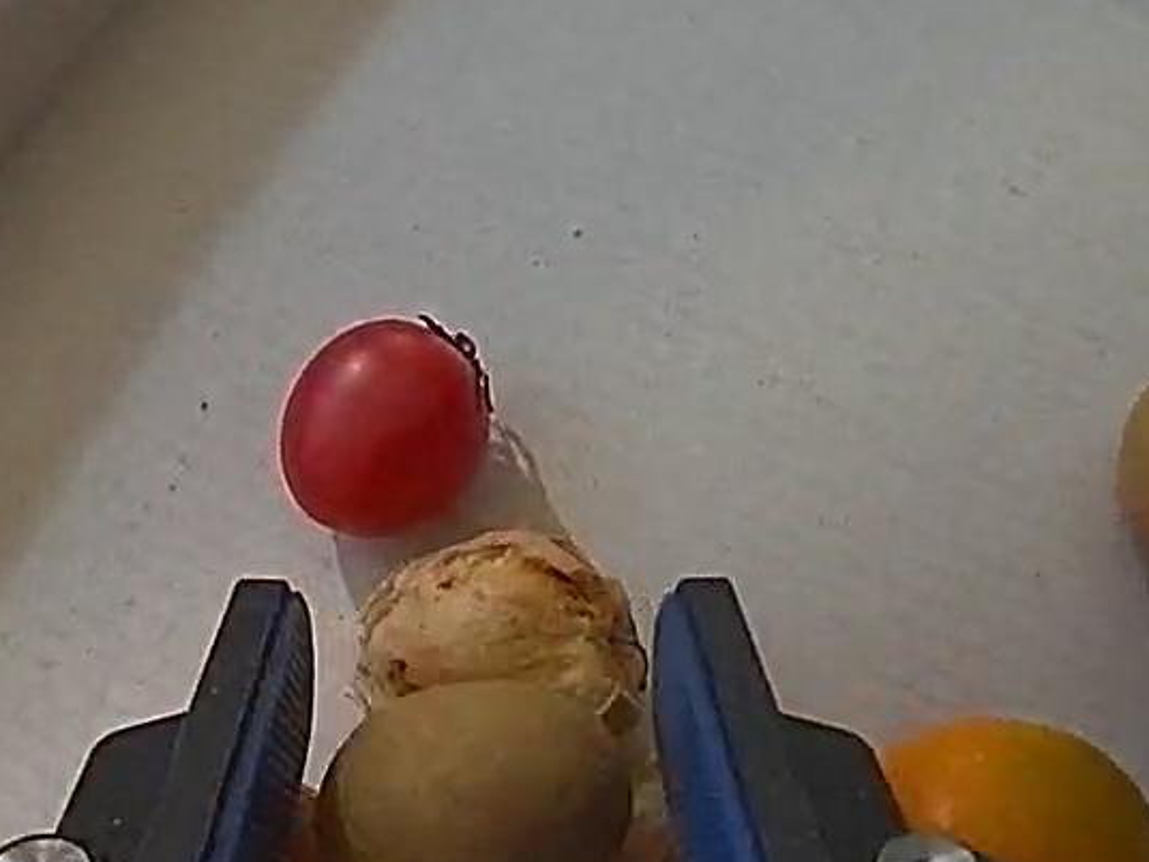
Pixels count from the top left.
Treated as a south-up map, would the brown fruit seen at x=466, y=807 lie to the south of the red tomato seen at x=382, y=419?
No
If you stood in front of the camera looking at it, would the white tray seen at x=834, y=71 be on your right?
No
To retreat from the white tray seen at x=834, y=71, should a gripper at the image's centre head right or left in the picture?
Left
